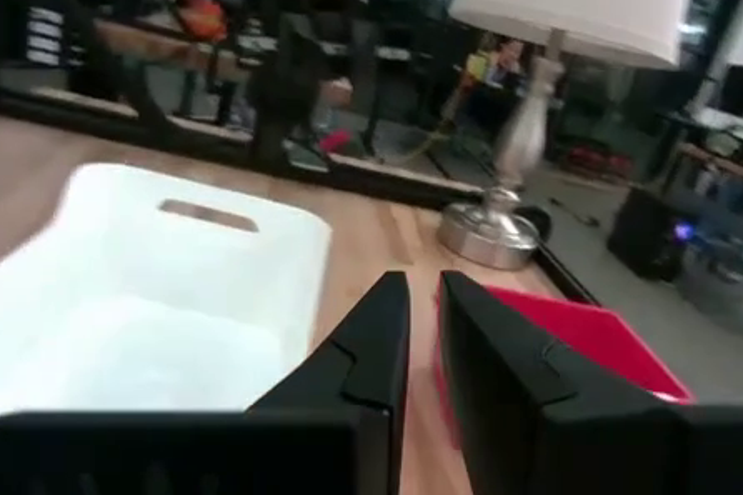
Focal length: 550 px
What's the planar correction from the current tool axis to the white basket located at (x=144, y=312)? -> Left: 14.1 cm and down: 10.1 cm.
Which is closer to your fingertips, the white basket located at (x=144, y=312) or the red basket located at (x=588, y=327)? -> The white basket.
